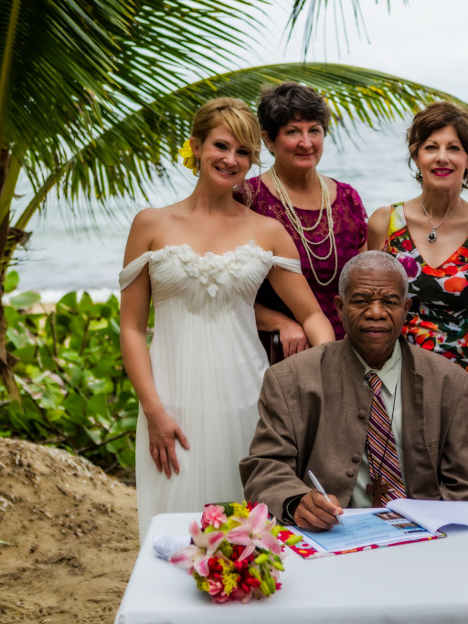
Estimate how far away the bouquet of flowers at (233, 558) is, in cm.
178.6
